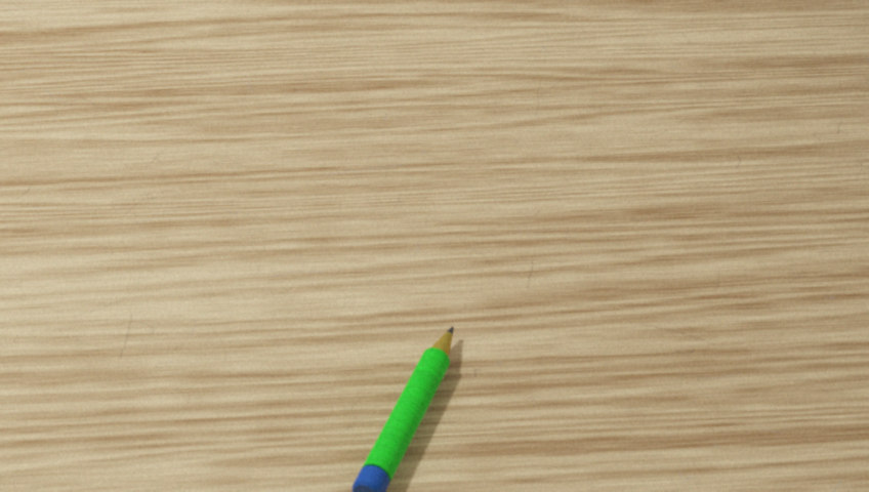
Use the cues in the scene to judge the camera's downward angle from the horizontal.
36°

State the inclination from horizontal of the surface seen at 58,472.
0°

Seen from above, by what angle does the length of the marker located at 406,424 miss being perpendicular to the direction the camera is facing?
71°

